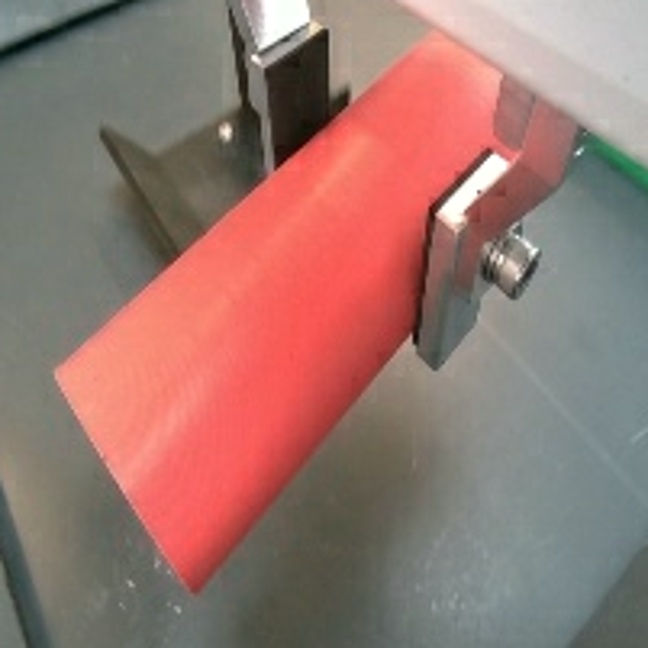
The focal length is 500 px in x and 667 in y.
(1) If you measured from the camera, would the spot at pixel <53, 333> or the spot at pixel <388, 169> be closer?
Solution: The spot at pixel <388, 169>
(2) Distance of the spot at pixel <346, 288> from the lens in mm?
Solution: Approximately 124 millimeters
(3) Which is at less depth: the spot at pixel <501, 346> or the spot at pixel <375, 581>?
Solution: The spot at pixel <375, 581>
